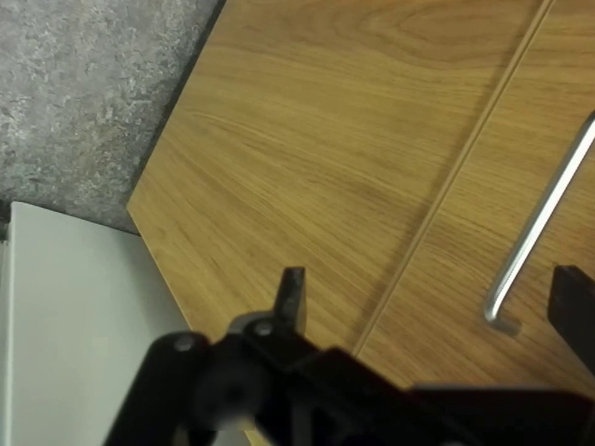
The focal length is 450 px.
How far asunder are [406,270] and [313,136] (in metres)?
0.17

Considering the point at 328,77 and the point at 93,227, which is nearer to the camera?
the point at 328,77

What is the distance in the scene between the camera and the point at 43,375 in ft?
1.45

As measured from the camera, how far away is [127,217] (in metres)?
0.92

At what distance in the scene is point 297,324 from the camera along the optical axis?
0.423ft

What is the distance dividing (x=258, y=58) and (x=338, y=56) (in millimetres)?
174

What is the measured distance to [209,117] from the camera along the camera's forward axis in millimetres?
610

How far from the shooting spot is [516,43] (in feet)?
0.82

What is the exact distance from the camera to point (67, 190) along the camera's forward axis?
854 millimetres

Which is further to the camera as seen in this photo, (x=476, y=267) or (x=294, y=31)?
(x=294, y=31)

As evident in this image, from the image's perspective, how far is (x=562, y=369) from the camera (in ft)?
0.61

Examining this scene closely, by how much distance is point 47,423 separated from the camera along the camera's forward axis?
1.279 feet

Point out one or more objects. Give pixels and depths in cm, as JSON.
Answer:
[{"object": "handle", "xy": [546, 213], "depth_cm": 18.2}]

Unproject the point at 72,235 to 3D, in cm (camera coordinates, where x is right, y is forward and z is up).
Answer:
(-36.6, 78.2, -2.1)

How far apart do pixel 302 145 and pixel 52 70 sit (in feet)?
1.89

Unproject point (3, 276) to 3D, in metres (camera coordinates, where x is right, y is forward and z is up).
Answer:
(-0.358, 0.592, -0.066)

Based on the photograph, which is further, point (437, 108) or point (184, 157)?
point (184, 157)

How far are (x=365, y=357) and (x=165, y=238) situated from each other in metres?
0.40
